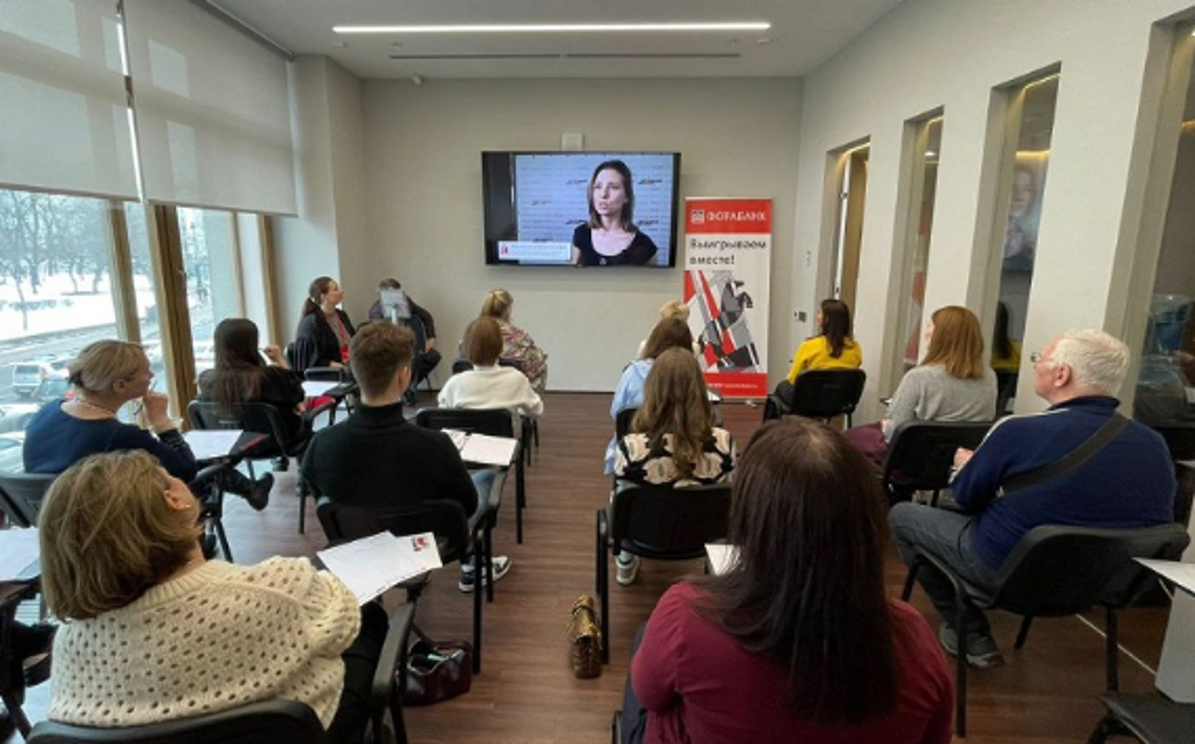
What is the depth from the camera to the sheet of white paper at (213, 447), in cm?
264.5
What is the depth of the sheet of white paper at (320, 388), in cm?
372.7
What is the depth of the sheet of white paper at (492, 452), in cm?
251.2
